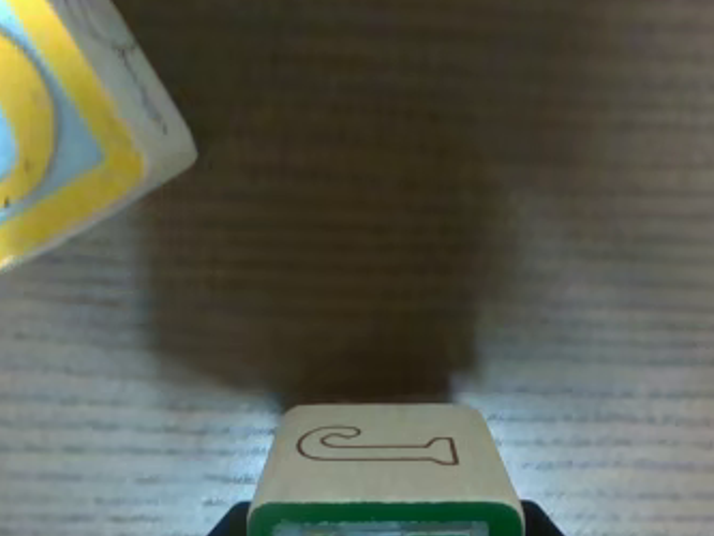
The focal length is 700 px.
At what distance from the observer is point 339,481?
7.8 centimetres

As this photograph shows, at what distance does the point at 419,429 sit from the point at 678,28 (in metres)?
0.072

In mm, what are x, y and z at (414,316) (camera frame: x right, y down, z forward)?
(10, 8, 114)

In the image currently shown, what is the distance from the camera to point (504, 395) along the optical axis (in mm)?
117

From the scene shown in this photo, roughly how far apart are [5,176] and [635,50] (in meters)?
0.089

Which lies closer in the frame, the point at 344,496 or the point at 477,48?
the point at 344,496

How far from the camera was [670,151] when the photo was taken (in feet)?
0.358

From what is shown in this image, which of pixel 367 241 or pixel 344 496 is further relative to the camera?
pixel 367 241

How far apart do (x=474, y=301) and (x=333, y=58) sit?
1.73 inches

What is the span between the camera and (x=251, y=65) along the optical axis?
0.105 meters

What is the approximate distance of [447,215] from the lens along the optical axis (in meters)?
0.111

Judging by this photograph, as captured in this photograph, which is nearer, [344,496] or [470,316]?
[344,496]

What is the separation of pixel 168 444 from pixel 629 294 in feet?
0.266

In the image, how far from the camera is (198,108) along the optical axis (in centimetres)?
10.6

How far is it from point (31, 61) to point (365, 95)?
1.88 inches

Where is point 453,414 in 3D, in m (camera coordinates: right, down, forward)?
(0.014, 0.021, 0.097)

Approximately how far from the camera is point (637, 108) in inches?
4.24

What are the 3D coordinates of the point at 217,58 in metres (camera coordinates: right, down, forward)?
(-0.021, -0.031, 0.105)

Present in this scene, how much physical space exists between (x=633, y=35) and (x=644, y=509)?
8.1 cm

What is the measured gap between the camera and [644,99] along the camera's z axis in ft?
0.352

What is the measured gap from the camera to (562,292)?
0.372ft
